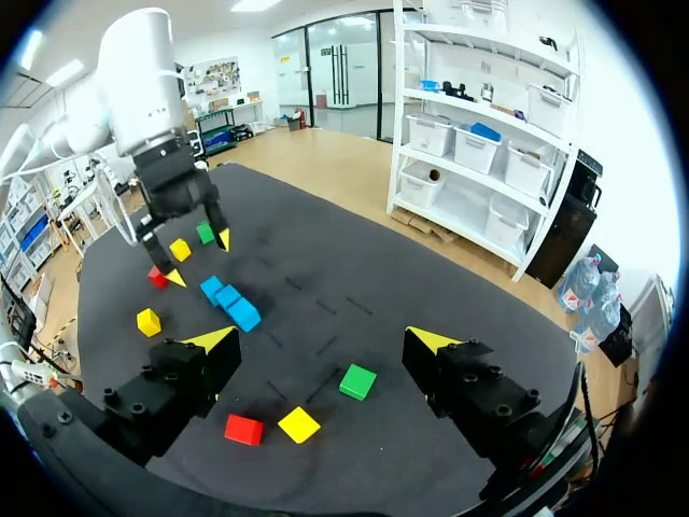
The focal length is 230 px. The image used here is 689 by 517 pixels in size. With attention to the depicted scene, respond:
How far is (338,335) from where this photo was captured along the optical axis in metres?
0.28

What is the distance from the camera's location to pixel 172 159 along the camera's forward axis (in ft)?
0.67

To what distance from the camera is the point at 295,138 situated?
130.59 inches

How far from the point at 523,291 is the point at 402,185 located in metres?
1.15

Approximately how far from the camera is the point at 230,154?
296.7 cm

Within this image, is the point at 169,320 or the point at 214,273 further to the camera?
the point at 214,273

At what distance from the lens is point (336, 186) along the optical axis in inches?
81.64

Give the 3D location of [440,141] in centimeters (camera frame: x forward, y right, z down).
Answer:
(113.9, 66.6, -65.8)

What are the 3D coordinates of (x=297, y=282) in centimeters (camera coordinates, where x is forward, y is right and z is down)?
(35.2, -5.0, 5.0)

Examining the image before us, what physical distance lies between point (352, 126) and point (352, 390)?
3772 millimetres

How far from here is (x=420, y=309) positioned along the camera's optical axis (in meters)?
0.30

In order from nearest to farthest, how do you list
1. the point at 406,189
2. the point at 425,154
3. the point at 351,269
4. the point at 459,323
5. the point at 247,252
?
the point at 459,323, the point at 351,269, the point at 247,252, the point at 425,154, the point at 406,189

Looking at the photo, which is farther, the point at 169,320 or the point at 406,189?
the point at 406,189

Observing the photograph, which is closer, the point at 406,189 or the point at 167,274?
the point at 167,274

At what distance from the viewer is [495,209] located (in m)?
1.15

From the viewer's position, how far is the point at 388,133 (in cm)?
301.5

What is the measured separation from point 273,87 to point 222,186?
403.5 cm

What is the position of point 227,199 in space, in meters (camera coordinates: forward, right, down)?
(0.562, -0.276, -0.138)

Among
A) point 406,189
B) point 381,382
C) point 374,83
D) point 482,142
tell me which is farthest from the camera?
point 374,83

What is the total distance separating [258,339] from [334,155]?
2.73m

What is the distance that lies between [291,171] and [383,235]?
2177 millimetres

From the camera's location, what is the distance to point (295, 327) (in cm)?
29.4

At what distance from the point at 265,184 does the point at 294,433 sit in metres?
0.59
